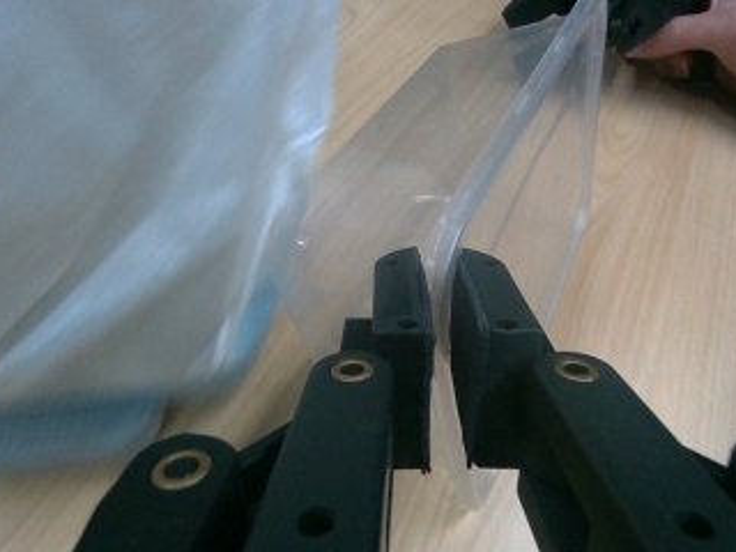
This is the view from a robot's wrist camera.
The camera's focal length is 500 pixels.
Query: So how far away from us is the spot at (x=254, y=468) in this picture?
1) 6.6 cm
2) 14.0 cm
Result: 1
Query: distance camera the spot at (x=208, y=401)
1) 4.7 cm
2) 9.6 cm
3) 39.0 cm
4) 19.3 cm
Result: 4
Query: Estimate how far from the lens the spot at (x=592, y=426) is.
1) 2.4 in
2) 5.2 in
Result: 1
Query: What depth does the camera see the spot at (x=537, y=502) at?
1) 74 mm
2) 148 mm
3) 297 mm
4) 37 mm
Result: 1
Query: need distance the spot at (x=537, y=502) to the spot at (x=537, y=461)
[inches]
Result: 0.2 in
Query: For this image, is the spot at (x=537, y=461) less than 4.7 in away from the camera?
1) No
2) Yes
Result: 2
